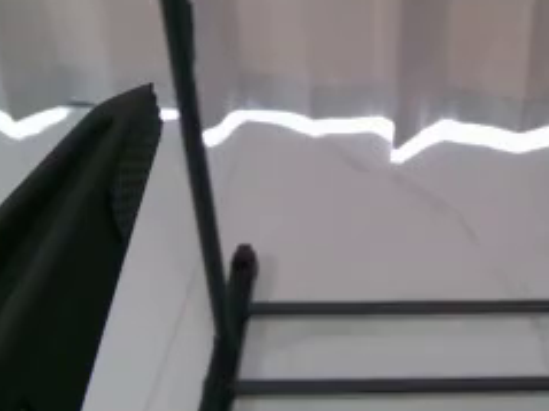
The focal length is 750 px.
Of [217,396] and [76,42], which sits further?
[76,42]

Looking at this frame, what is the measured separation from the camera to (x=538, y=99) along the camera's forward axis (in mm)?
1487

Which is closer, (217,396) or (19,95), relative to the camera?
(217,396)

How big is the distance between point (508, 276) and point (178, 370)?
51.1cm

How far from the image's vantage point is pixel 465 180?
136.0 cm

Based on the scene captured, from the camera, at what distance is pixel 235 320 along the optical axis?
108.2 centimetres

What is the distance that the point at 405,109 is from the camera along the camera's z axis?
1.463 meters

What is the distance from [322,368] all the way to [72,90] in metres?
0.915

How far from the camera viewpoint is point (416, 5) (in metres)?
1.367

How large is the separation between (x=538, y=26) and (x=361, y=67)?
36.7cm

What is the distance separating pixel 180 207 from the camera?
135.1cm

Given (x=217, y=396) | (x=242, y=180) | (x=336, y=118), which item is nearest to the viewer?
(x=217, y=396)

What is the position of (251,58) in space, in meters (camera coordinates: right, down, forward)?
(-0.043, -0.306, 1.545)

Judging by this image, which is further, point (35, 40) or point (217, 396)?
point (35, 40)

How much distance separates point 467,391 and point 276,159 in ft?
2.065

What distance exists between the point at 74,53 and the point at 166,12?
37.24 inches

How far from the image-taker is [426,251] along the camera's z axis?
121.2 centimetres

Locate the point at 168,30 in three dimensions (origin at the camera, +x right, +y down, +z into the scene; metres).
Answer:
(-0.100, -0.171, 0.733)

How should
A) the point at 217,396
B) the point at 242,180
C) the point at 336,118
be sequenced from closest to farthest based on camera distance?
the point at 217,396 < the point at 242,180 < the point at 336,118

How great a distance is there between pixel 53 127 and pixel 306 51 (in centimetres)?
54.5

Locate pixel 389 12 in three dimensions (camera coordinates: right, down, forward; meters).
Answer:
(0.220, -0.367, 1.378)

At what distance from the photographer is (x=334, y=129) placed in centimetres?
153.0

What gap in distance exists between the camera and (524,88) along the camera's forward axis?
1476 millimetres
